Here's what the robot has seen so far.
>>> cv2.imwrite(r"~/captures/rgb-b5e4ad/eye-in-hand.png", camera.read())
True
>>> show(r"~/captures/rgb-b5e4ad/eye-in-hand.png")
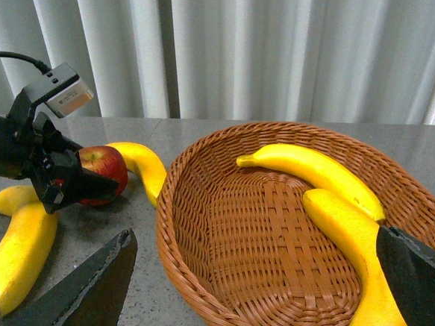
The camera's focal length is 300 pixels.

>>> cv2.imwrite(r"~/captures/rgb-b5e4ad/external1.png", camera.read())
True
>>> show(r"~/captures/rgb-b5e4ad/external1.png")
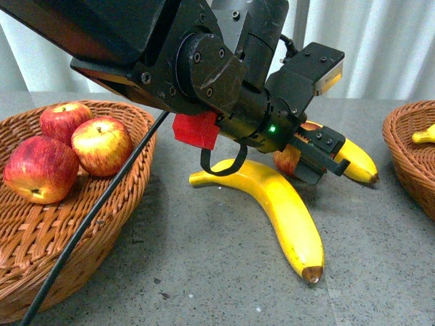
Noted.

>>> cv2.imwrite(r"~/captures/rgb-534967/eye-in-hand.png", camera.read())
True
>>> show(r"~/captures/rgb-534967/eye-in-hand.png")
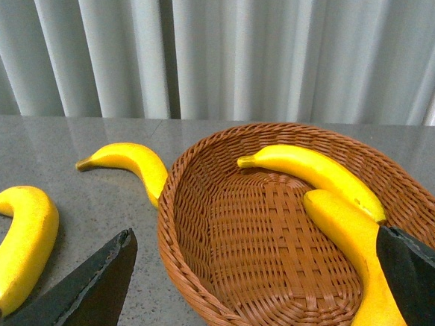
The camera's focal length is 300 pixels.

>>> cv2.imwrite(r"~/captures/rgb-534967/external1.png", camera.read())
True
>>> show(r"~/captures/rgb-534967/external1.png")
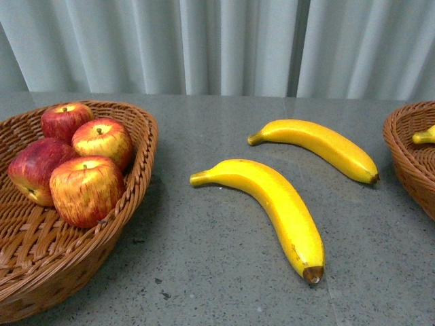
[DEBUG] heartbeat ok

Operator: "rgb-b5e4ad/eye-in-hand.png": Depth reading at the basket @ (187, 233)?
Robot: 27.7 cm
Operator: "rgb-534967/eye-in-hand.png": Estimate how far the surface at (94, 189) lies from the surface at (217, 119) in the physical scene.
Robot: 34.4 cm
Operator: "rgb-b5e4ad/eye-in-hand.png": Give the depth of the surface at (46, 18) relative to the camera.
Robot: 56.1 cm
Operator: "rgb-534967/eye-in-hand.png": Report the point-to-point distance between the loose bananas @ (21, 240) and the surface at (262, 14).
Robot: 52.1 cm
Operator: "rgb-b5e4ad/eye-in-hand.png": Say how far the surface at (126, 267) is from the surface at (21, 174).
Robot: 24.5 cm
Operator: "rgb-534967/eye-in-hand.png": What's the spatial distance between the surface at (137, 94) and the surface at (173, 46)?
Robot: 14.1 cm
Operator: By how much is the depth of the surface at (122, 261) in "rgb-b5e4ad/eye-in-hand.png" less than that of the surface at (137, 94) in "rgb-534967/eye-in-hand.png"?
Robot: 57.6 cm
